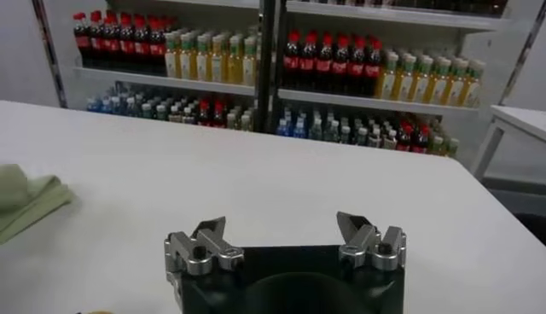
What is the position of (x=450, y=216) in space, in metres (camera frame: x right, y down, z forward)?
(0.261, 0.084, 0.421)

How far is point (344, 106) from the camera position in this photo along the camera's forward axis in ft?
5.041

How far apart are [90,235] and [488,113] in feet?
4.730

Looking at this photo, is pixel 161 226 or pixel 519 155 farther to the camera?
pixel 519 155

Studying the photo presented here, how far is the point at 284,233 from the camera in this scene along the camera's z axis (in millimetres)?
361

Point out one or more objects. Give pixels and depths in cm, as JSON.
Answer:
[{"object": "shirt", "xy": [21, 199], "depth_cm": 35.0}]

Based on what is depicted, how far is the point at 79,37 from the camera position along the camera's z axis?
1298 millimetres

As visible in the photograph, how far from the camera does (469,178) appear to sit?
1.728 ft

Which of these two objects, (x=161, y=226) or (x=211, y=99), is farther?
(x=211, y=99)

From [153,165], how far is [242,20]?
1.241 metres

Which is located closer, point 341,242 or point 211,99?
point 341,242

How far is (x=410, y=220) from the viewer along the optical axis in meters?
0.405

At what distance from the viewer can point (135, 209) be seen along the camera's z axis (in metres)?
0.376

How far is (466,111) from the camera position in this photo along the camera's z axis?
1.229 metres

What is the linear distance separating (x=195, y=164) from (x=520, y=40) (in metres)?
1.286

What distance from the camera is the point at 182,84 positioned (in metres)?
1.309

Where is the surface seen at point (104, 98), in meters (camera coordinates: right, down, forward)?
(-0.899, -0.323, 1.470)

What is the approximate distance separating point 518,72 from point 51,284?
1.460 meters
